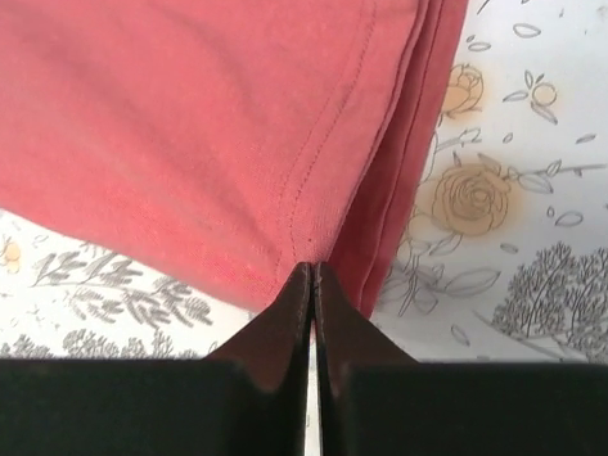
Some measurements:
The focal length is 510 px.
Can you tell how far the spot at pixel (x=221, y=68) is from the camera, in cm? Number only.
19.9
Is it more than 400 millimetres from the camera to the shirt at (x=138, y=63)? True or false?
False
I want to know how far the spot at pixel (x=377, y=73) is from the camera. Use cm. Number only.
17.6
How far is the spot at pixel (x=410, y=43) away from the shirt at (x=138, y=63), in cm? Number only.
11.5
